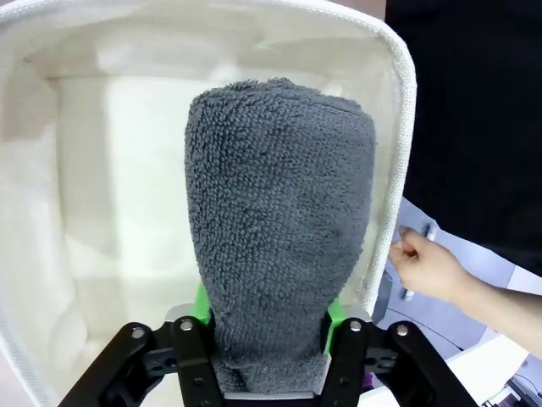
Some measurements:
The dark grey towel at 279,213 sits 87 mm from the camera.
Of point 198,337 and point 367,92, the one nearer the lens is point 198,337.
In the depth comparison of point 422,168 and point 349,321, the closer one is point 349,321.
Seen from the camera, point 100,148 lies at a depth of 201 mm.
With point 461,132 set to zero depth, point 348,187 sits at -188 mm.
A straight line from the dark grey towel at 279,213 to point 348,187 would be 23 mm long.
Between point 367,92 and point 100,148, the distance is 188 mm.
